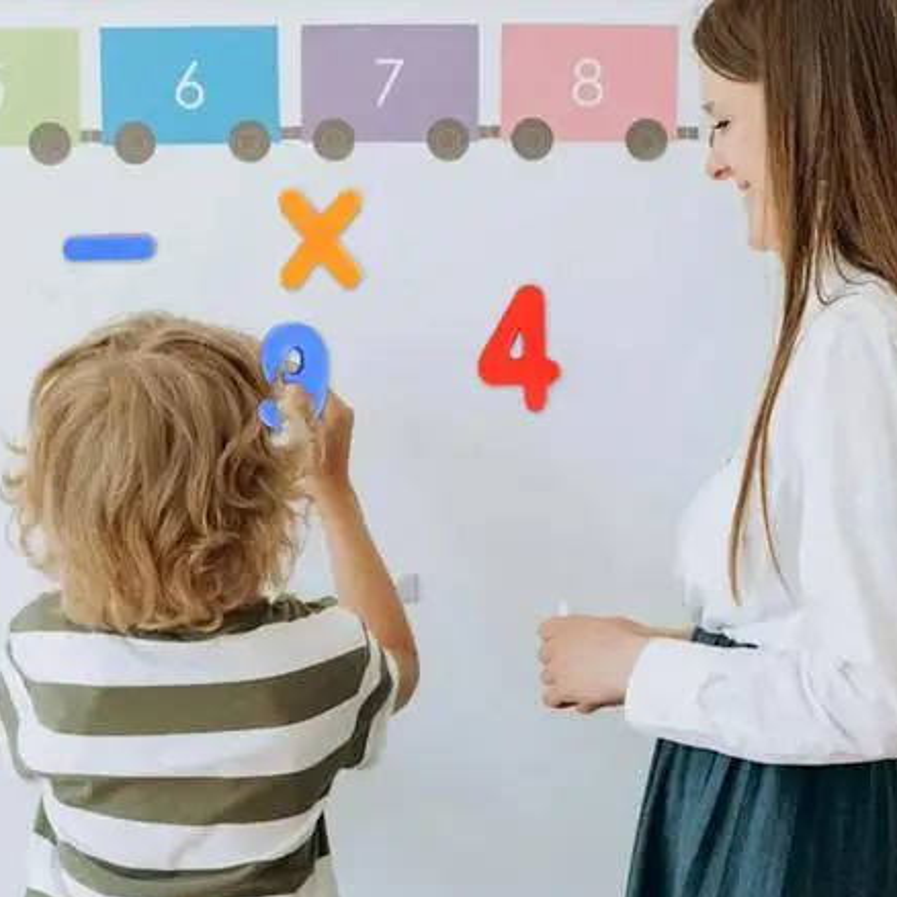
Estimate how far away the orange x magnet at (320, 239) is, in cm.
420.9
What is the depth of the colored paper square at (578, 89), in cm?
420.3
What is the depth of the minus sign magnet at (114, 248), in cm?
420.3
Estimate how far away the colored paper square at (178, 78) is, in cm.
419.3
